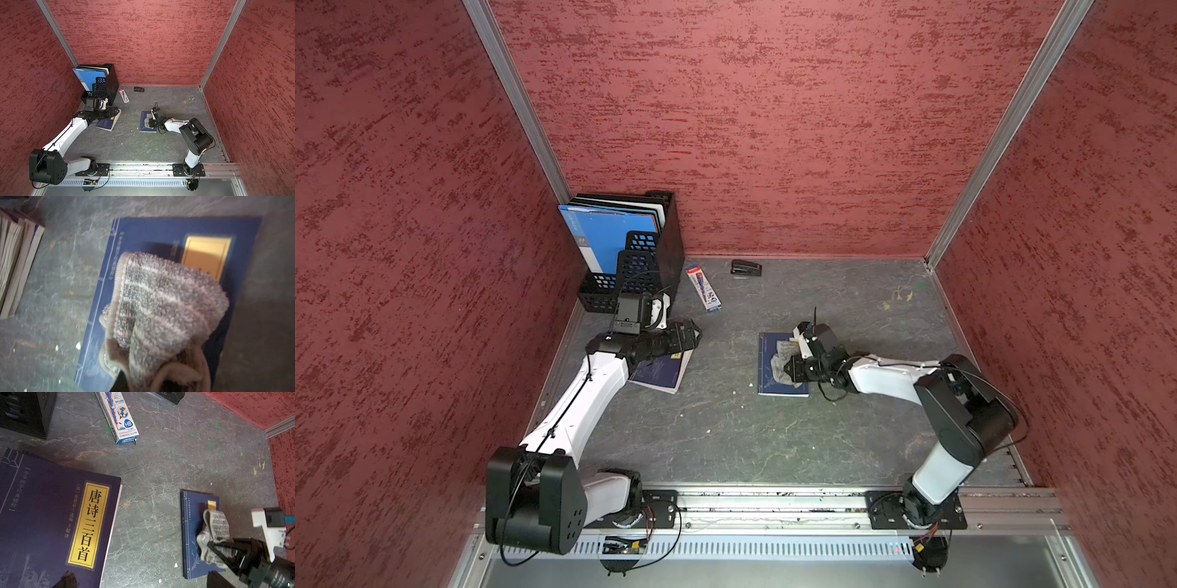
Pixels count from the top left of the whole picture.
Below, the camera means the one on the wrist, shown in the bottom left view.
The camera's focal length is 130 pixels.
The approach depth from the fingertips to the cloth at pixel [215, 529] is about 18.8 cm.
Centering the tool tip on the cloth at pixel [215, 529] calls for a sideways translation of 17.1 cm right.
